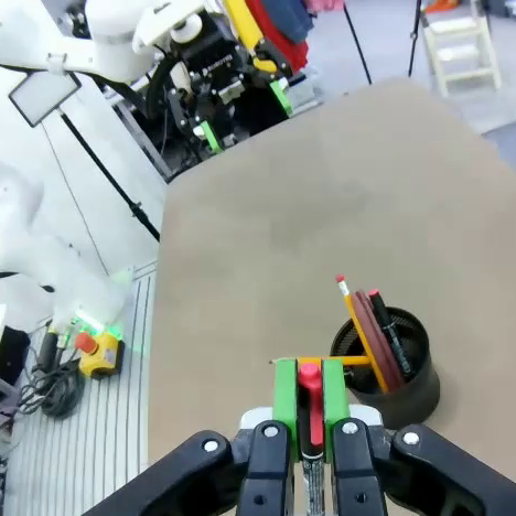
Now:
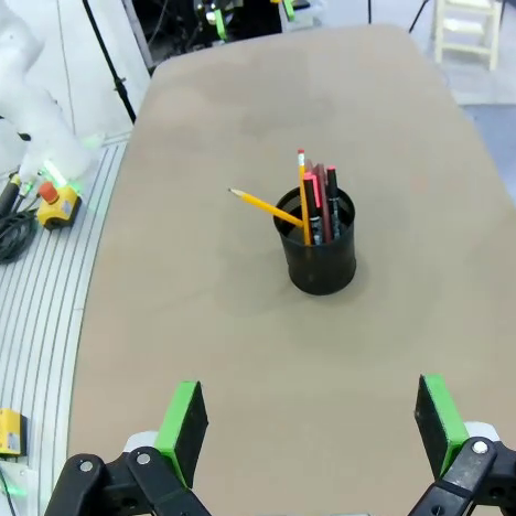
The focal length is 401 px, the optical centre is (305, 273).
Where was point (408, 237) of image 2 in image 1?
[488, 330]
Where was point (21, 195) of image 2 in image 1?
[60, 348]
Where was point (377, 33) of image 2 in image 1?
[383, 92]
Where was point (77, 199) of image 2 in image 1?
[119, 343]
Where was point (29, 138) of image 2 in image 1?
[52, 289]
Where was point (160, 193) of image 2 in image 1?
[200, 336]
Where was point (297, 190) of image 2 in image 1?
[349, 322]
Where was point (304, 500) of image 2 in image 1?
out of view
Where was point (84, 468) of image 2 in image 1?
on the gripper
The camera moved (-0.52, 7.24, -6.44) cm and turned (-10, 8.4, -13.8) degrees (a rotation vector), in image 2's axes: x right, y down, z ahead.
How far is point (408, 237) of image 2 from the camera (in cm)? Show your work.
Same point in image 1: (488, 330)
Lens distortion: too large to triangulate
Depth ~ 48.7 cm
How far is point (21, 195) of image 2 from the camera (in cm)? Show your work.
Same point in image 1: (60, 348)
Lens distortion: too large to triangulate
Depth ~ 76.5 cm
